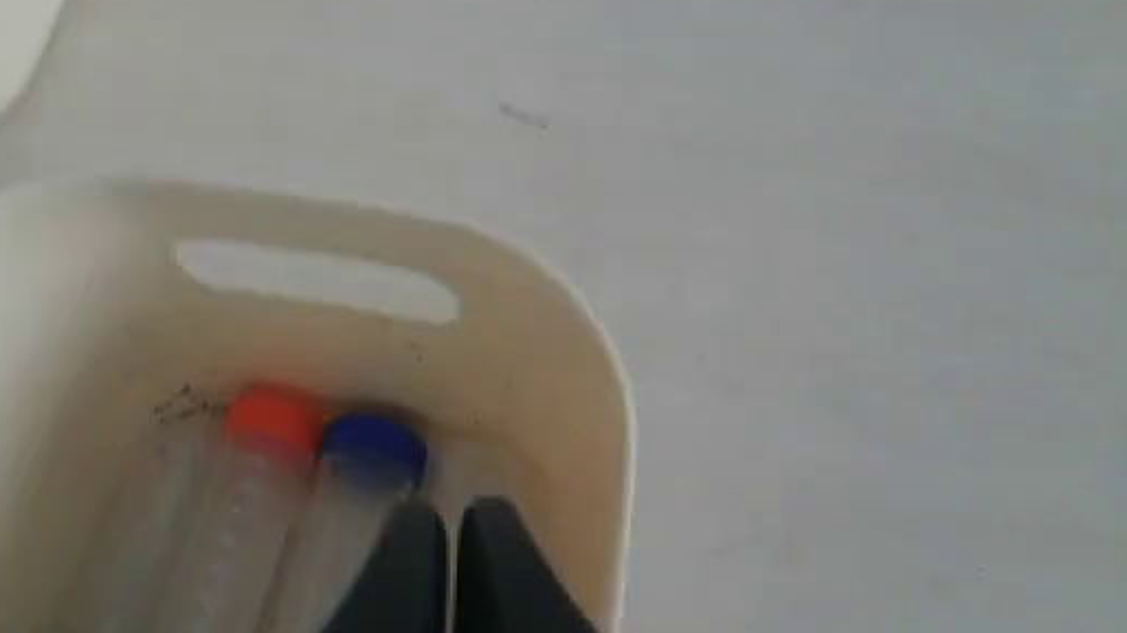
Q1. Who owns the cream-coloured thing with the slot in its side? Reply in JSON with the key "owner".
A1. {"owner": "can't tell from the photo"}

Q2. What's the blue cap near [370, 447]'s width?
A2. 3.6 cm

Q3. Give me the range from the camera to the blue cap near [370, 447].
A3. 34.4 cm

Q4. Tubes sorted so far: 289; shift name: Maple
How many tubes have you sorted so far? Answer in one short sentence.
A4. I have sorted 289 tubes so far.

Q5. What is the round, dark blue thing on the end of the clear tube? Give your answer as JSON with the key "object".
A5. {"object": "cap"}

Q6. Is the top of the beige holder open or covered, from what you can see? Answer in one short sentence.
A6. Its top is open.

